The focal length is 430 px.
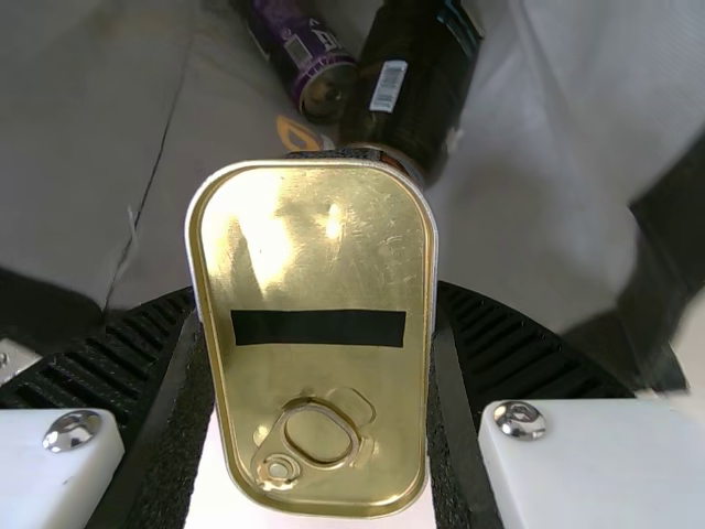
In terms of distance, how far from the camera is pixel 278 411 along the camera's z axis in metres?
0.106

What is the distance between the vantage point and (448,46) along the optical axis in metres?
0.263

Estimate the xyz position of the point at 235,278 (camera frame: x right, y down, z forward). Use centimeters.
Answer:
(-2.7, 0.3, 9.8)

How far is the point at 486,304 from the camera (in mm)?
102

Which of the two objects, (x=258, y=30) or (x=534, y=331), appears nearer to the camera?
(x=534, y=331)

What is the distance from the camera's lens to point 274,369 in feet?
0.339

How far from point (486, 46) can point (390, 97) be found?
8.3cm

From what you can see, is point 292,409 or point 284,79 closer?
point 292,409

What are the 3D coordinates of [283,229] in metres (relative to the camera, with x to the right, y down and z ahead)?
(-0.015, -0.007, 0.095)

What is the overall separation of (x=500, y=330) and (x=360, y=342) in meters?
0.031

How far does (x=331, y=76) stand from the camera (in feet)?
0.973

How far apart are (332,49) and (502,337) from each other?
27.1 cm

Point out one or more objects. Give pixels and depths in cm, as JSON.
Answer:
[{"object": "purple can", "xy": [303, 55], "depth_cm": 29.9}, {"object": "tin", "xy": [320, 266], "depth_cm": 9.6}]

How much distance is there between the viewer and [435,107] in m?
0.258

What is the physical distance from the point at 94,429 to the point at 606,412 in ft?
0.250

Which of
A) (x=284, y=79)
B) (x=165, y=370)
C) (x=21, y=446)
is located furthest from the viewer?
(x=284, y=79)

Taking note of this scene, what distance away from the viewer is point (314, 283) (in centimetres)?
9.8

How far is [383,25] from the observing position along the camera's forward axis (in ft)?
0.903
